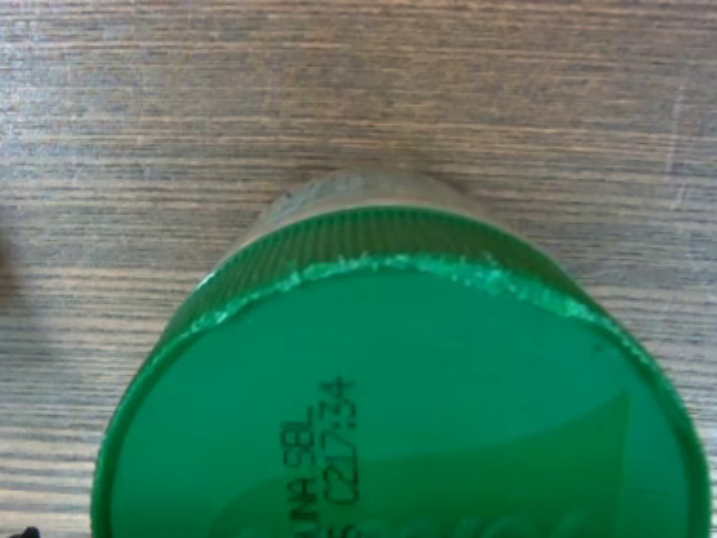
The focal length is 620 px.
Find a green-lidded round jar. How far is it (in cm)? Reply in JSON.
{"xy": [404, 495], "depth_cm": 6.6}
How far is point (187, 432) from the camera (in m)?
0.065
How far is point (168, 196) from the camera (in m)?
0.137
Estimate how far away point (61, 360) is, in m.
0.153
